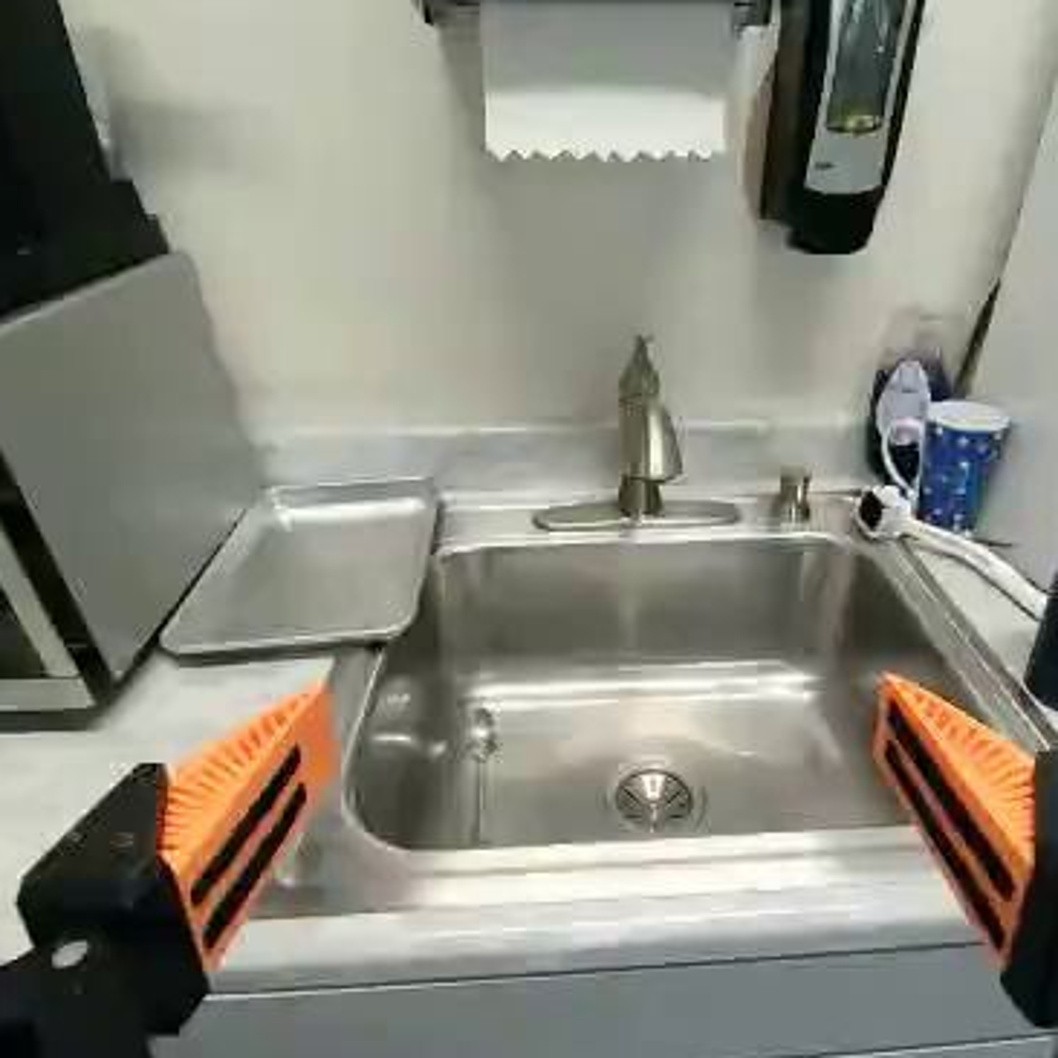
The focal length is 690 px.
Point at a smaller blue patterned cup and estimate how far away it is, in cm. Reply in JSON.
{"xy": [955, 466], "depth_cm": 78.1}
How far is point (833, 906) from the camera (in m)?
0.461
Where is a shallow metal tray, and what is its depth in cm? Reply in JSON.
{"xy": [304, 573], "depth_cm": 76.6}
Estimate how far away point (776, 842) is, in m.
0.497
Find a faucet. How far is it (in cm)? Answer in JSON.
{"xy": [646, 437], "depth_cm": 62.6}
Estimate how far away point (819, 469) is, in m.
0.940
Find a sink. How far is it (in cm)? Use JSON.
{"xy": [646, 683], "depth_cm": 89.0}
